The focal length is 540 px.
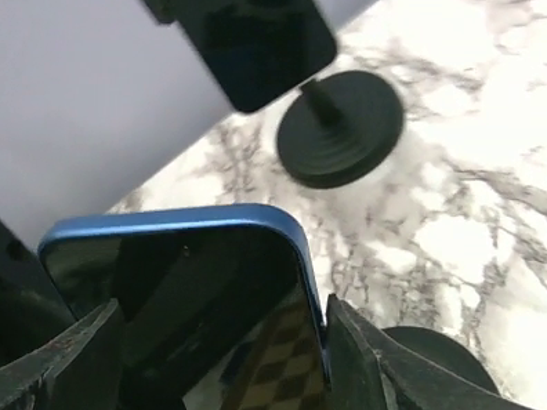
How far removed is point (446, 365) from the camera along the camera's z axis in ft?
1.030

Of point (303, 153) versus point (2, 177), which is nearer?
point (303, 153)

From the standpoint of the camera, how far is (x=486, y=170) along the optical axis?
382 mm

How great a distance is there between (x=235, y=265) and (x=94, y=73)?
0.452 metres

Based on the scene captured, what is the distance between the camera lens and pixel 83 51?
514 millimetres

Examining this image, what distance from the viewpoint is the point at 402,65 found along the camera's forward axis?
47.4 cm

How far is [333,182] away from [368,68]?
123 mm

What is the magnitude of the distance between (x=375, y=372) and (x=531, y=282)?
0.889 feet

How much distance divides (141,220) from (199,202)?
0.385 meters

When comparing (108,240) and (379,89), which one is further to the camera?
(379,89)

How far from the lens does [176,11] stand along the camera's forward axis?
297 millimetres

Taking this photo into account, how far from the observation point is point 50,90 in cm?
52.4

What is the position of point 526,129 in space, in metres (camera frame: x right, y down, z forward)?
(0.174, -0.052, 0.383)

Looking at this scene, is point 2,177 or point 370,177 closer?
point 370,177

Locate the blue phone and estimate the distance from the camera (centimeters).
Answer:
(176, 254), 13.4 centimeters

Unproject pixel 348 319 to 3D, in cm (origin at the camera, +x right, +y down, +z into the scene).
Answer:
(1.7, 2.6, 12.4)

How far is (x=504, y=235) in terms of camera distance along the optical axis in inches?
13.82

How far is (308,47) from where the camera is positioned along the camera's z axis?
30.9 centimetres
